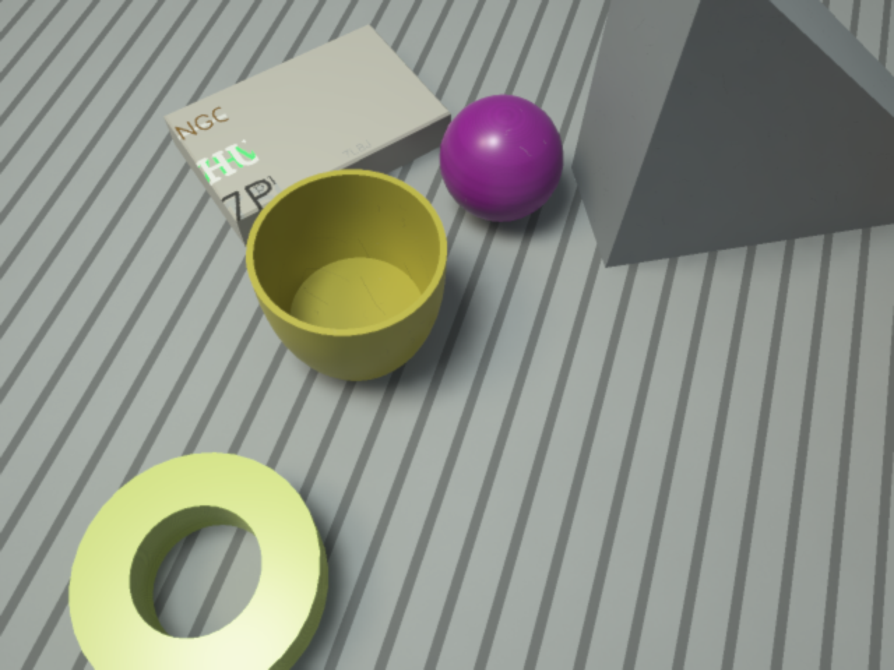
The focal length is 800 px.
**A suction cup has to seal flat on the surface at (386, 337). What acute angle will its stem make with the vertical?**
89°

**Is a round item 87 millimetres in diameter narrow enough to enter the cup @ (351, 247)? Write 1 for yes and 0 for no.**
0

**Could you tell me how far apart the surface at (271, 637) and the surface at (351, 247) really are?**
118 millimetres

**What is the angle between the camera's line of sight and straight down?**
28°

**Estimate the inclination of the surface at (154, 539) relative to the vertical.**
0°

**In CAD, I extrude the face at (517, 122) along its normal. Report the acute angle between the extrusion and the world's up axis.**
11°

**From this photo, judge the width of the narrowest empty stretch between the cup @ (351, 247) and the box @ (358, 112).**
19 millimetres

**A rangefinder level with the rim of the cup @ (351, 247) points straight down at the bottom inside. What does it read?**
36 millimetres

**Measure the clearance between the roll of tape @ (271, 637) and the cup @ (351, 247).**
31 millimetres

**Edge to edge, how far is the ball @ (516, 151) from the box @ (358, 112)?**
10 millimetres

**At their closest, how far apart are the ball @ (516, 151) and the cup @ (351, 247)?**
21 millimetres

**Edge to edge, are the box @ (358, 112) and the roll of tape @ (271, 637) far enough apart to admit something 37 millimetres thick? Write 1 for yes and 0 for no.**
1

